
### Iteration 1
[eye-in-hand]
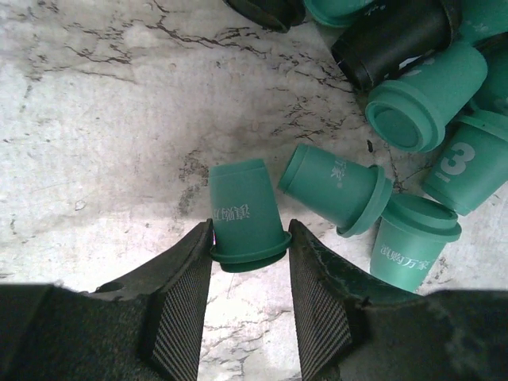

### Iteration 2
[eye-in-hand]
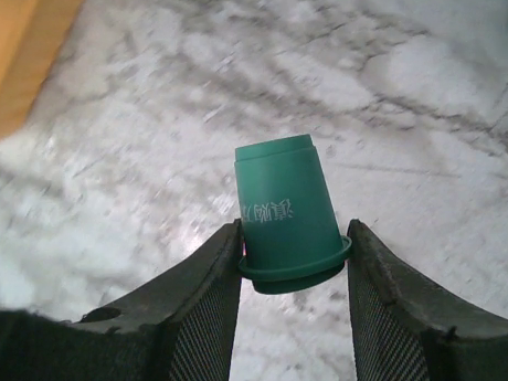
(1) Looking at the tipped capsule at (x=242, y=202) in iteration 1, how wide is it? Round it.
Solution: Roughly 3 cm.
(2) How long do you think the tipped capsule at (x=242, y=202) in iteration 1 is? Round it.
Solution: About 4 cm.
